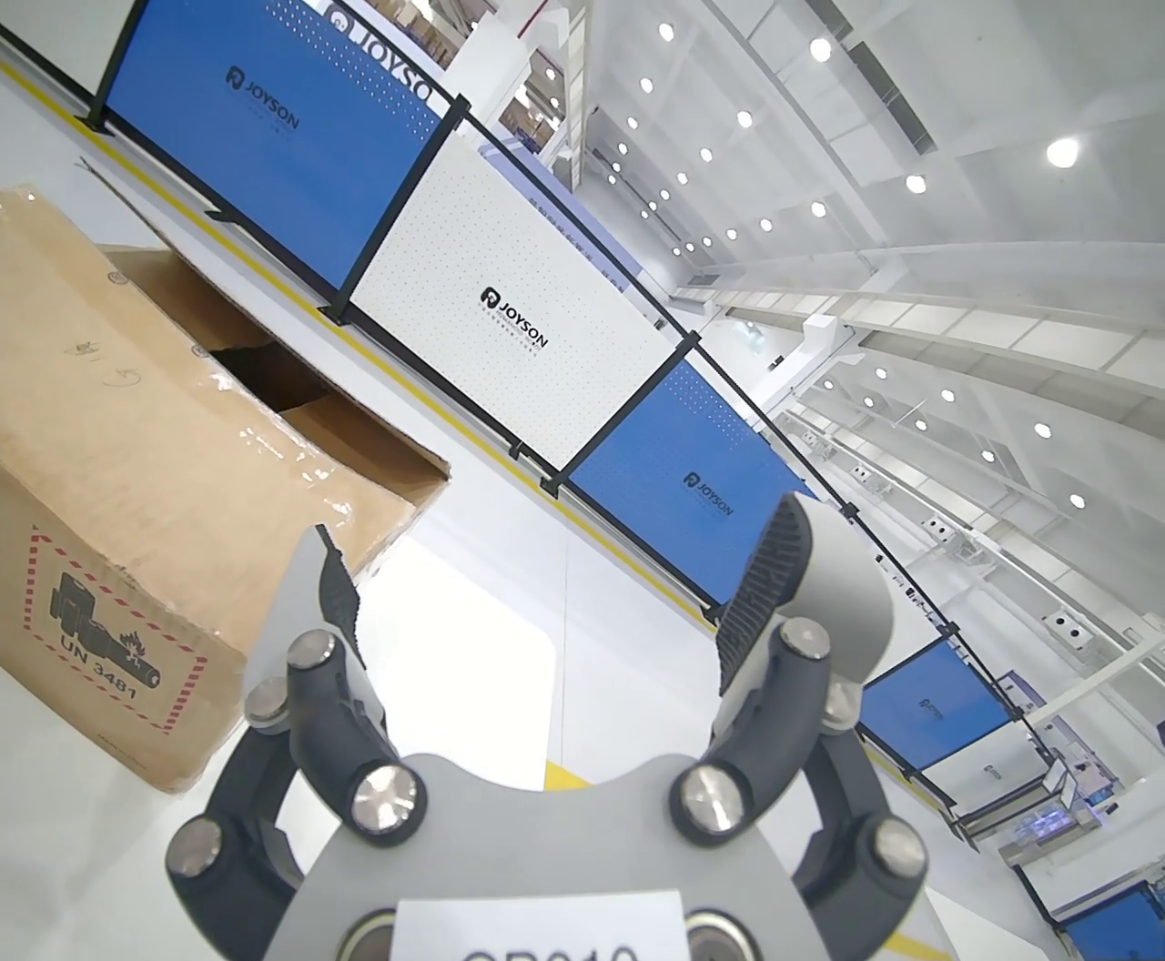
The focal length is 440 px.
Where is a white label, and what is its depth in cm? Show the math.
Location: (596, 925)
Edges: (394, 925), (683, 925)
Apparent size = 683 - 394 = 289 px
Real size ~ 3.1 cm
Depth = focal length * real size / apparent size = 440 * 3.1 / 289 = 4.7 cm
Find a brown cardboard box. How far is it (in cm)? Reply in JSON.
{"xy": [159, 499], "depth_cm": 20.5}
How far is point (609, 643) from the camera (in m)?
1.842
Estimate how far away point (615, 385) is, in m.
2.398
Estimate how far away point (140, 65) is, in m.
1.713
